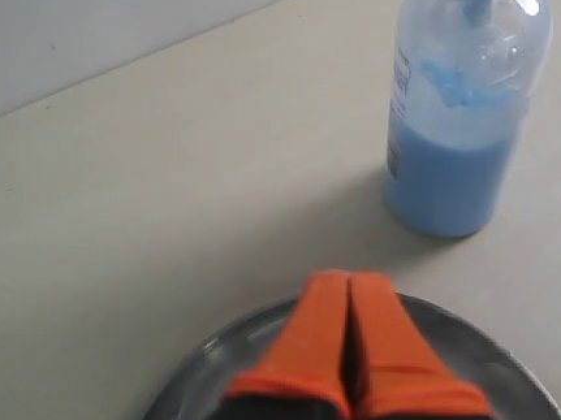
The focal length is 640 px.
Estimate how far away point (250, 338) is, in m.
0.404
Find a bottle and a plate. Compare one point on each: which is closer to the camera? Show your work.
Bottle: at (474, 20), depth ≈ 34.4 cm
Plate: at (529, 415), depth ≈ 38.0 cm
Depths: 34.4 < 38.0
Closer to the camera: bottle
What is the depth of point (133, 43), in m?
0.562
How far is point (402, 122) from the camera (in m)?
0.401
